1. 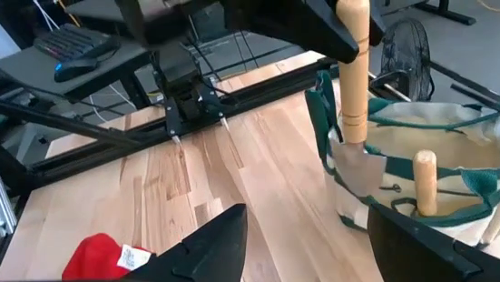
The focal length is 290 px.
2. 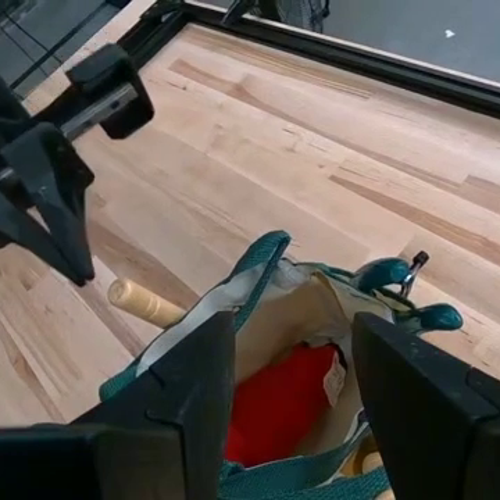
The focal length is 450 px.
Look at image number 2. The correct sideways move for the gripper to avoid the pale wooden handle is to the right.
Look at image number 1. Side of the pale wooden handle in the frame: right.
